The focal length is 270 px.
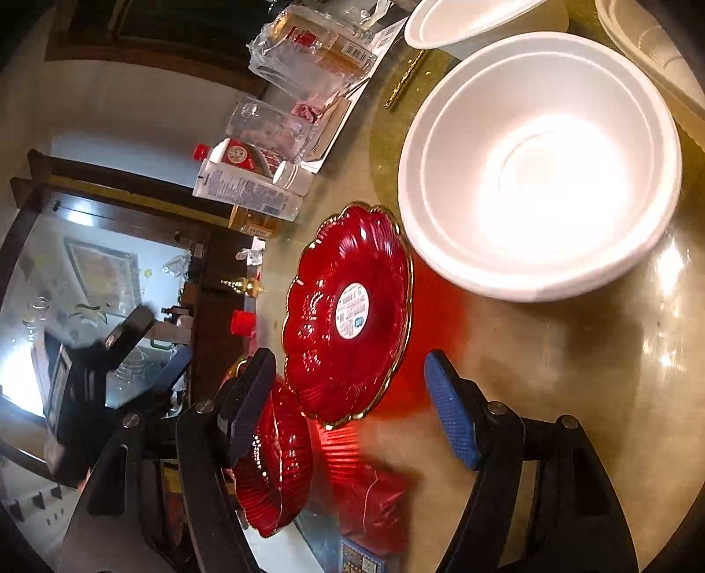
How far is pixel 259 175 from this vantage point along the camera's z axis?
35.3cm

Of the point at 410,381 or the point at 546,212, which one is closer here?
the point at 546,212

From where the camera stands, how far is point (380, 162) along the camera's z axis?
0.240 meters

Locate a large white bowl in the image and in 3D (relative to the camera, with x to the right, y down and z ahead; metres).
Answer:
(540, 165), at (0.095, -0.061, 0.101)

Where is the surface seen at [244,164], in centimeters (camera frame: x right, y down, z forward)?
(-15.8, -18.5, 35.7)

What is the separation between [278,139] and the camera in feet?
1.240

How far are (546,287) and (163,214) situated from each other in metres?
1.658

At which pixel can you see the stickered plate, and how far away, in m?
(348, 313), 0.210 m

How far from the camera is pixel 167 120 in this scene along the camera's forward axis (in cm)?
111.4

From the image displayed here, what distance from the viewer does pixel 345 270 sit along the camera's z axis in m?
0.220

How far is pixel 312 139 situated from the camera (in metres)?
0.370

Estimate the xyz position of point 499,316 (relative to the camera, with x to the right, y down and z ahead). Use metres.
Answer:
(0.088, 0.016, 0.141)

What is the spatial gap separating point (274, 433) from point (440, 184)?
0.656 ft

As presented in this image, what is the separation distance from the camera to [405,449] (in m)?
0.172

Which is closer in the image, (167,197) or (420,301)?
(420,301)

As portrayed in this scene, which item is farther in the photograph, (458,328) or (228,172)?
(228,172)

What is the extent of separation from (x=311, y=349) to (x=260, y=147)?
33.6cm

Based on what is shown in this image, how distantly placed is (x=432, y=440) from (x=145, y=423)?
16.5 cm

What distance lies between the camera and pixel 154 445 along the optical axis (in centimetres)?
6.0
